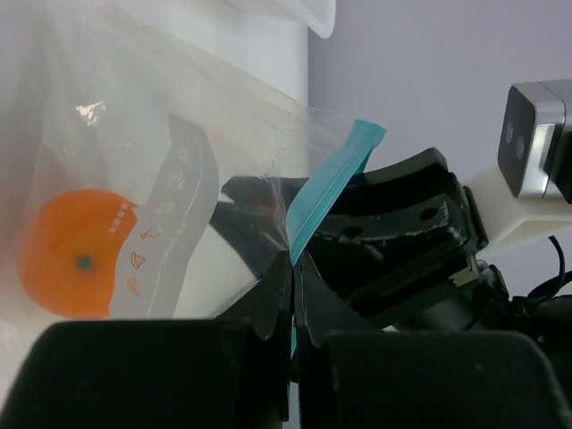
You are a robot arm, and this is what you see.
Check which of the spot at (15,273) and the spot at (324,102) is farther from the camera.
spot at (324,102)
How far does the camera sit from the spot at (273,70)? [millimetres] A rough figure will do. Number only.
494
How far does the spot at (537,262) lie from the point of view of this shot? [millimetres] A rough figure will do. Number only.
545
